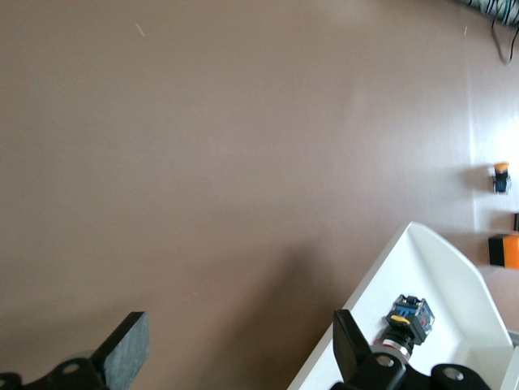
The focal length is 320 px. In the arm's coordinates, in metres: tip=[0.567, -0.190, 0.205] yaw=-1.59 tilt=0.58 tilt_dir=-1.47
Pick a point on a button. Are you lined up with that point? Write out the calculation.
Button: at (409, 318)
Where the gripper would land: (147, 253)
Offset right in the image ≈ 0.218 m
Offset up in the image ≈ -0.066 m
Image right, in the arm's axes = (cos(yaw), sin(yaw)) = (cos(-1.59), sin(-1.59)) = (-0.019, -1.000)
Image up, in the arm's axes = (-sin(yaw), cos(yaw)) = (1.000, -0.019)
Move = offset right * image right + offset up * image up = 0.218 * (-0.019, -1.000) + (-0.066) * (1.000, -0.019) = (-0.070, -0.217) m
Target = tip + move = (0.567, -0.190) + (-0.070, -0.217) = (0.497, -0.407) m
Distance to move = sqrt((-0.070)^2 + (-0.217)^2) = 0.228 m
Lined up (within 0.02 m)? 0.228 >= 0.02, so no
